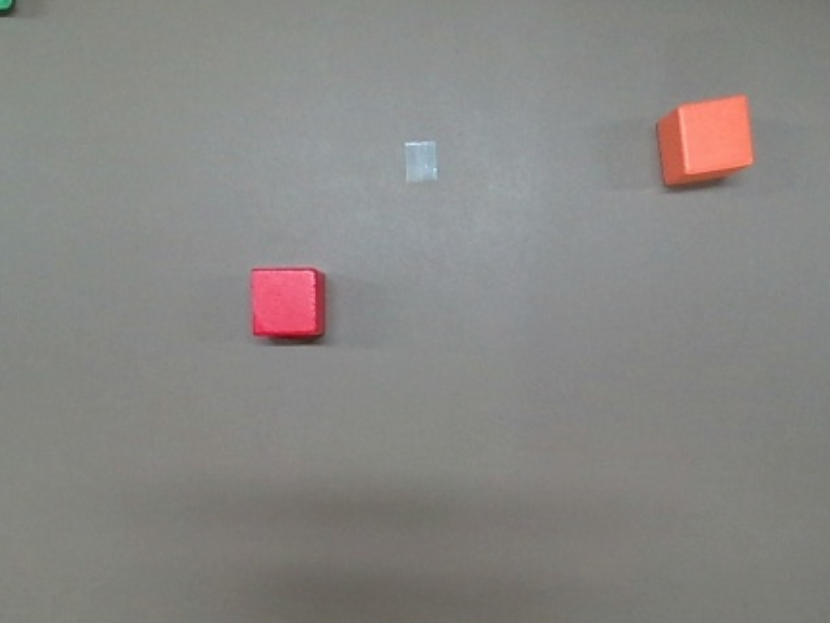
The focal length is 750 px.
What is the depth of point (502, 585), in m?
0.622
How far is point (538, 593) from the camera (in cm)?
62.2
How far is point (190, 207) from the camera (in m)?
0.592
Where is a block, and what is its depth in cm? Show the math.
Pixel: (707, 134)
Edges: (660, 147), (750, 134)
Apparent size = sqrt((750 - 660)**2 + (147 - 134)**2) = 91 px
Actual size ~ 6.2 cm
Distance = focal length * actual size / apparent size = 750 * 6.2 / 91 = 51.1 cm
